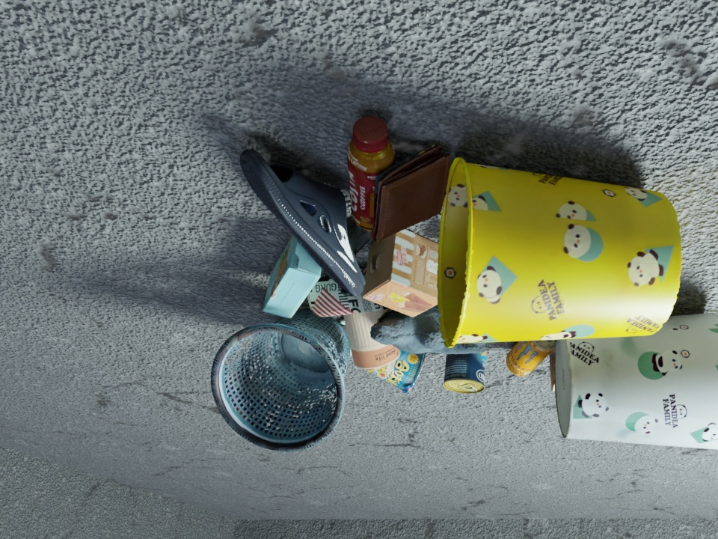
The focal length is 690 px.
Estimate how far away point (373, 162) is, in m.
0.821
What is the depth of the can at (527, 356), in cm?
127.1
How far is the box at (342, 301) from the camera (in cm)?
112.4
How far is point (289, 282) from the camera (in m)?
1.046
